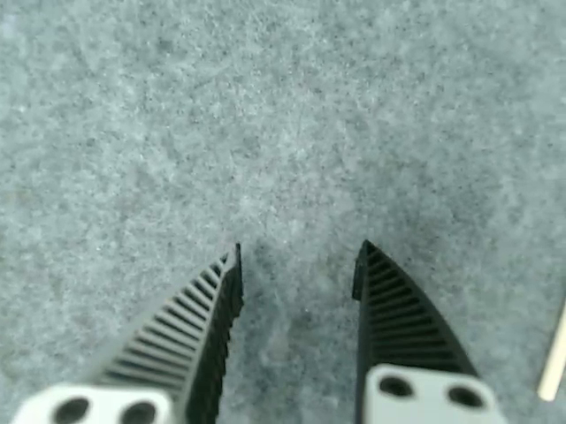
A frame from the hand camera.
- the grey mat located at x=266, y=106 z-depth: 137 millimetres
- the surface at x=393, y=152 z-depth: 145 millimetres
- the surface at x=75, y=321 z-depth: 130 millimetres
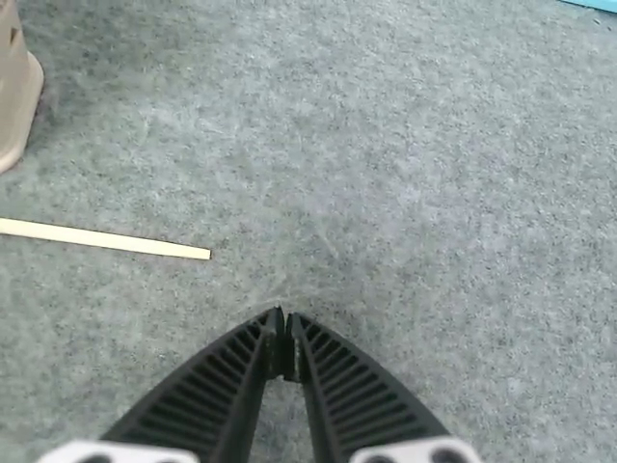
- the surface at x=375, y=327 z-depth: 200 millimetres
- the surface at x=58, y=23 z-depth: 212 millimetres
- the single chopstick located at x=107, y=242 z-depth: 176 millimetres
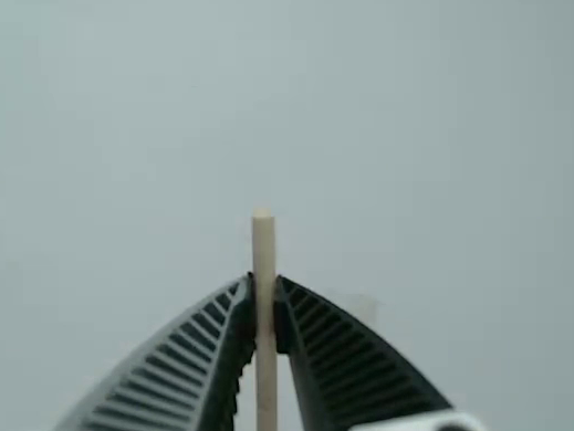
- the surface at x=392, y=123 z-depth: 537 millimetres
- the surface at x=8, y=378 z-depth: 446 millimetres
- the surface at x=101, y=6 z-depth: 488 millimetres
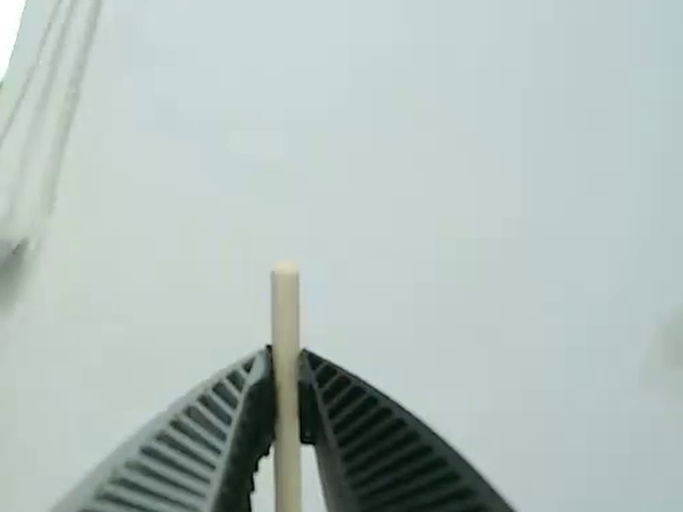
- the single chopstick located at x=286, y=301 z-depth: 130 millimetres
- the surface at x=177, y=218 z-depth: 491 millimetres
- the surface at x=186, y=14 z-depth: 484 millimetres
